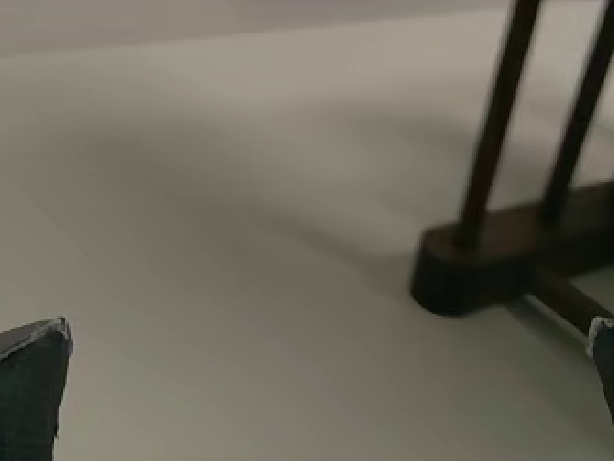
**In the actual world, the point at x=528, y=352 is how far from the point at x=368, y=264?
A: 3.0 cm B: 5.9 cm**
B

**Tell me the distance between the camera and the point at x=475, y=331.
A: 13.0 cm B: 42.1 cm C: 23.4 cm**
C

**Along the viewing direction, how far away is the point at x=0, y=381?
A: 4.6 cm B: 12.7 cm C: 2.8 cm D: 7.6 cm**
D

